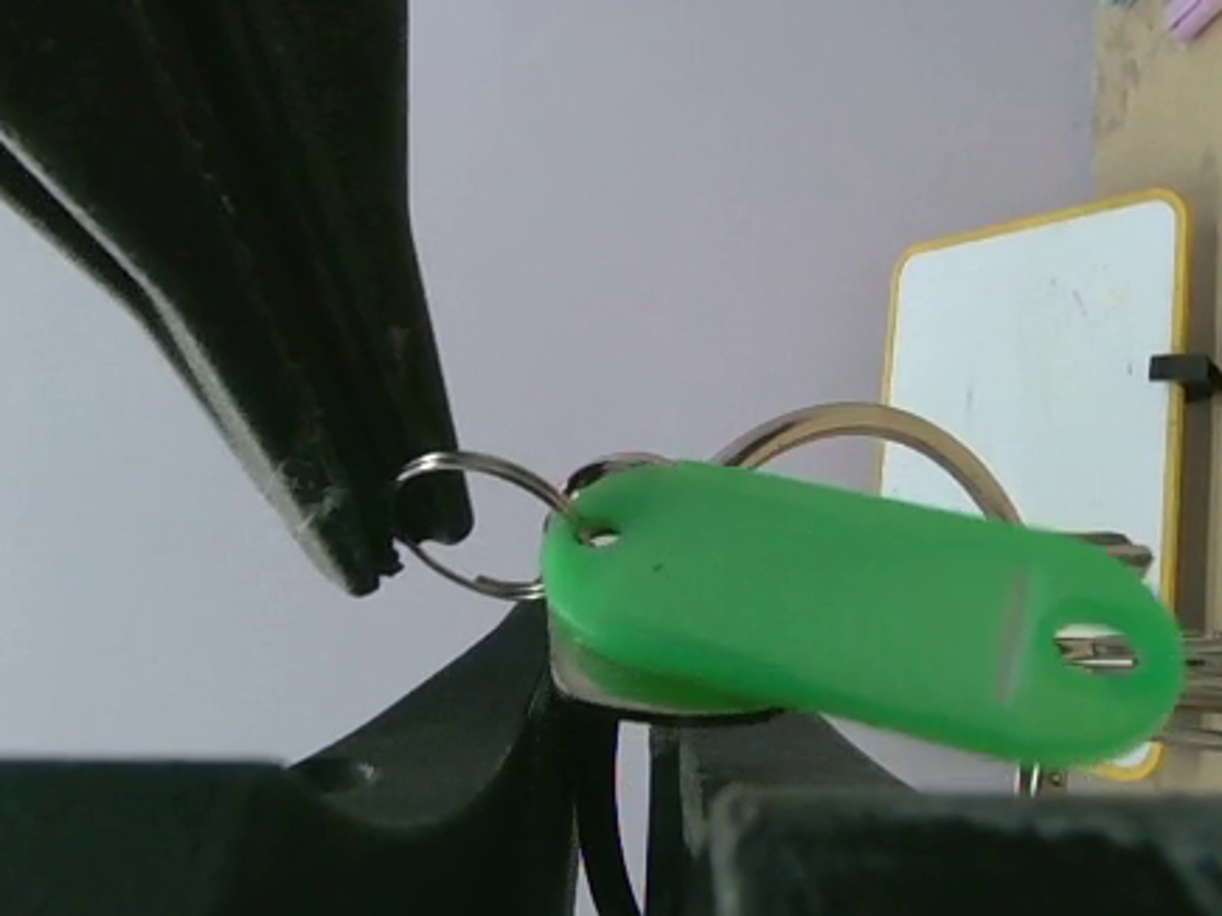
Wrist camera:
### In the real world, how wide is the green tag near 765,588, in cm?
1.8 centimeters

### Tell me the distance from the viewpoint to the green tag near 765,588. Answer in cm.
8.7 centimeters

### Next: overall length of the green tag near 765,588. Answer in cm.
5.0 centimeters

